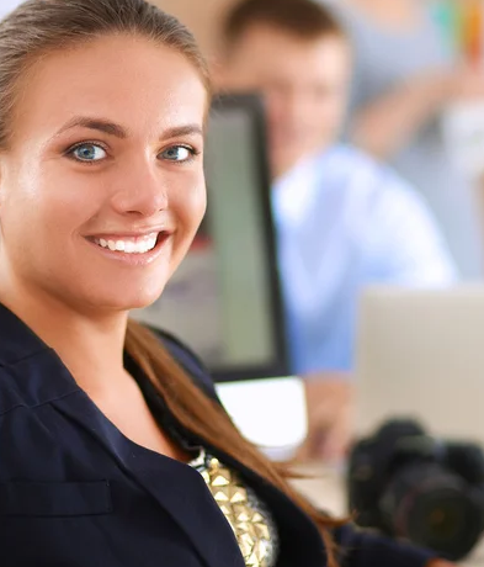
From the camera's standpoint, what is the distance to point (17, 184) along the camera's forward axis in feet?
2.42

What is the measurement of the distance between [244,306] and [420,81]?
6.92 ft

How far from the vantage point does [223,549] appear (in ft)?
2.46

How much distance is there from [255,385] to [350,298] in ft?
4.77

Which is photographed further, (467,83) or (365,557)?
(467,83)

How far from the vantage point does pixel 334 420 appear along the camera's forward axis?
1765 mm

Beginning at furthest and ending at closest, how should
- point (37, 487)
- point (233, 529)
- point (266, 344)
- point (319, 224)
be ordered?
1. point (319, 224)
2. point (266, 344)
3. point (233, 529)
4. point (37, 487)

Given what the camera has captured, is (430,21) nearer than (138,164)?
No

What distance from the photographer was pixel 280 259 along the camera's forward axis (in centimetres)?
143

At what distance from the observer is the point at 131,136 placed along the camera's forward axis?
73 centimetres

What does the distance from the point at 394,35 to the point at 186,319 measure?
2178 millimetres

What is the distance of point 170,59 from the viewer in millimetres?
762

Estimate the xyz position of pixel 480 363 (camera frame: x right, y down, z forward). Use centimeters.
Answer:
(29, 10, 146)

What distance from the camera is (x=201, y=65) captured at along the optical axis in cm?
81

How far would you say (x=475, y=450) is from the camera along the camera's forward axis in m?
1.19

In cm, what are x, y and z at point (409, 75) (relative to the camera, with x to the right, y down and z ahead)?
(48, -59, 337)

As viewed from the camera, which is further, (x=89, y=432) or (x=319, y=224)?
(x=319, y=224)

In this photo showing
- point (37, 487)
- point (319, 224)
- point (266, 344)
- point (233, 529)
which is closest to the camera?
point (37, 487)

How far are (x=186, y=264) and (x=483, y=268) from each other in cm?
207

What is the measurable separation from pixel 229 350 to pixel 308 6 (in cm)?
129

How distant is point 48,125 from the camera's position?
0.72 m

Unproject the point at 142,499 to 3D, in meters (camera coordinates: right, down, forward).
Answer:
(-0.06, 0.13, 0.71)

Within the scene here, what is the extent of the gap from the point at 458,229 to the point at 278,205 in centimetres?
65
